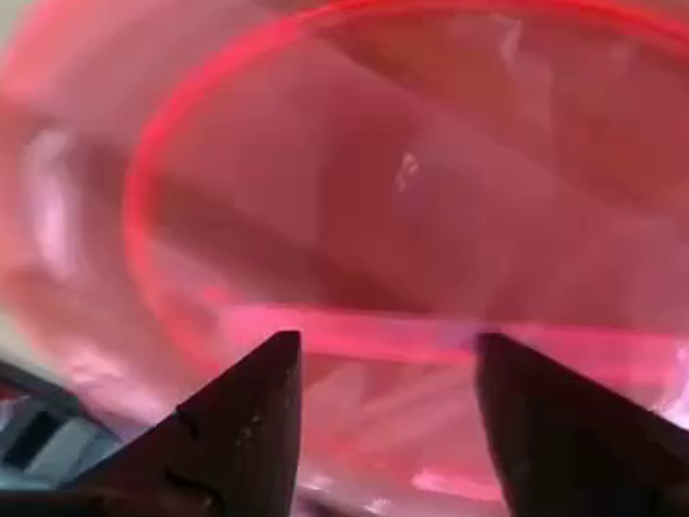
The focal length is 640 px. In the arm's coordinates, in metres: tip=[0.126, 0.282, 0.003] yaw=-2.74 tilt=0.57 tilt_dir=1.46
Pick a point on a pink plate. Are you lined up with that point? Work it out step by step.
Pink plate: pixel (486, 210)
Spot straight below the gripper: (425, 279)
Error right in the image ≈ 0.007 m
Error up in the image ≈ 0.017 m
Image right, in the arm's axes = (cos(yaw), sin(yaw)) = (cos(-2.74), sin(-2.74)) = (-0.920, -0.391)
Image up, in the arm's axes = (-sin(yaw), cos(yaw)) = (0.391, -0.920)
Move = error right × image right + error up × image up = 0.007 × (-0.920, -0.391) + 0.017 × (0.391, -0.920) = (0.000, -0.018) m
Target = tip + move = (0.126, 0.282) + (0.000, -0.018) = (0.126, 0.264) m
Distance to move = √(0.000² + (-0.018)²) = 0.018 m
Lined up (within 0.02 m)? 0.018 < 0.02, so yes
